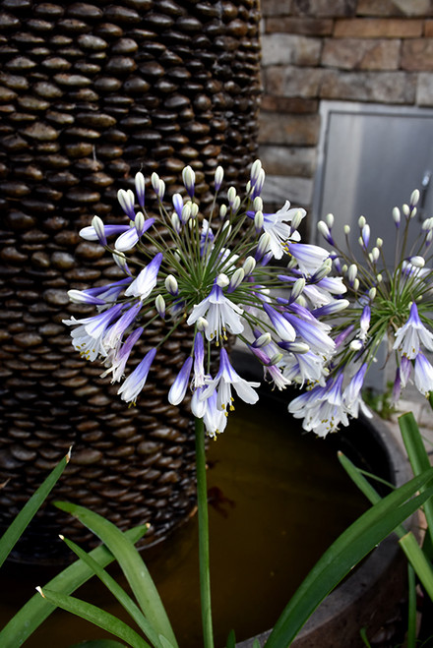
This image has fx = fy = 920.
**From the camera, how far is the umbel flower head at (209, 293)? A rough figure will do. Reply in plain English.**
Close to 63 cm.

**Is the umbel flower head at (209, 293) small enough across to fit a 9 cm opening?**
Nope

